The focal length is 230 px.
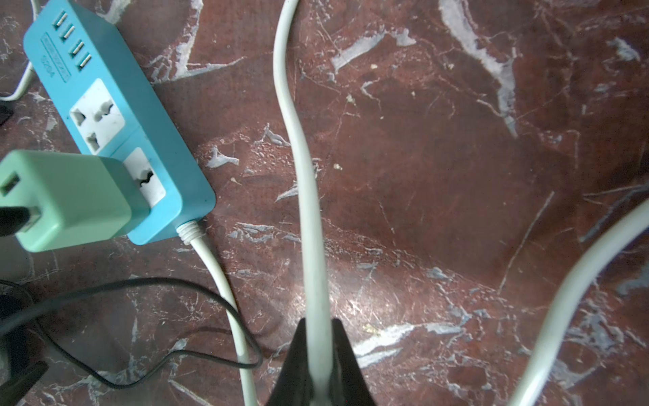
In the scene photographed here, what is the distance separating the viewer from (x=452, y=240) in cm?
14.8

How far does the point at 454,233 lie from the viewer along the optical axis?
0.15m

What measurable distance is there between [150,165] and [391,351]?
194 millimetres

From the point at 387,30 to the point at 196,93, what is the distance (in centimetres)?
13.3

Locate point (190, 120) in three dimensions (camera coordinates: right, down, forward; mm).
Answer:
(-92, -52, 163)

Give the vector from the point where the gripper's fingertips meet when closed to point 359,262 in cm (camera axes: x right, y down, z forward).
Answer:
(2.7, -1.0, 6.2)

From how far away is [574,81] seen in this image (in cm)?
13.1

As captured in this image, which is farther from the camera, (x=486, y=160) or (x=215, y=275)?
(x=215, y=275)

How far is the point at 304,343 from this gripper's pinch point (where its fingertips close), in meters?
0.02

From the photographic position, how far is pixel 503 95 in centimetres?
13.7

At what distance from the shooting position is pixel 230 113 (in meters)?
0.16

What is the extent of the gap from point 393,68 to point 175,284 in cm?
20.9

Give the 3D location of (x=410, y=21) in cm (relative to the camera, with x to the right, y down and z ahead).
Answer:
(5.6, -10.2, 13.9)

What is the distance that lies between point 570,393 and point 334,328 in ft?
0.60

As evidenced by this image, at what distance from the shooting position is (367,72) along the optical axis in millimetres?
145

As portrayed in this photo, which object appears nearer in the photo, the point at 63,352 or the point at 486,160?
the point at 486,160

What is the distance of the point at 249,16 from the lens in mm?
151

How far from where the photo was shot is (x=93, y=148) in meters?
0.14

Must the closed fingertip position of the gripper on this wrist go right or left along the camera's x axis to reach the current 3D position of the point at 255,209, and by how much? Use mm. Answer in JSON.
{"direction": "left", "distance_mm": 46}

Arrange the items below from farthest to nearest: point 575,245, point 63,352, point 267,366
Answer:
1. point 63,352
2. point 267,366
3. point 575,245

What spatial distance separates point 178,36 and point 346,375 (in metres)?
0.21

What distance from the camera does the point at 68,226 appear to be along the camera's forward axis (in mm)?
106

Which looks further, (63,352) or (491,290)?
(63,352)

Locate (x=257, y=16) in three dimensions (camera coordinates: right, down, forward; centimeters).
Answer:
(-4.1, -11.3, 15.0)

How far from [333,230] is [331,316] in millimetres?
58

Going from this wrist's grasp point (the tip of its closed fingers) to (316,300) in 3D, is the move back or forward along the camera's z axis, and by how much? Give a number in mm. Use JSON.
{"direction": "back", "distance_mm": 19}

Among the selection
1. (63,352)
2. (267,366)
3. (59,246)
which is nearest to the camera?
(59,246)
